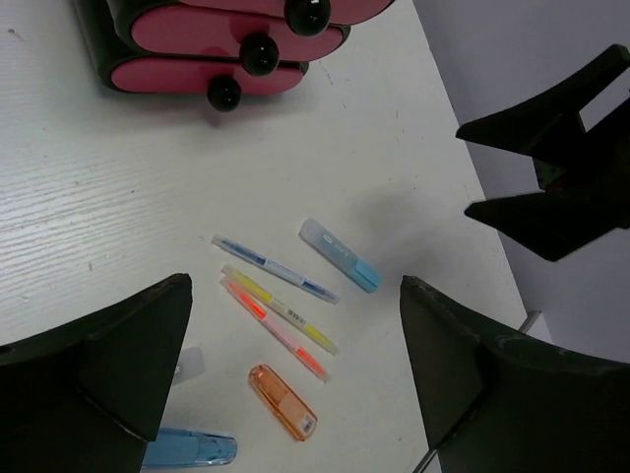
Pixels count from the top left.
Q1. Find the difference in distance from the camera, the spot at 611,290 versus the spot at 195,235. I need it in inches.
A1. 11.5

Q2. Looking at this photo, would you say the spot at 460,423 is nearer to the camera than the spot at 271,346?
A2. yep

Q3. Which is closest to the camera between the spot at 549,284 and the spot at 286,139?
A3. spot at 286,139

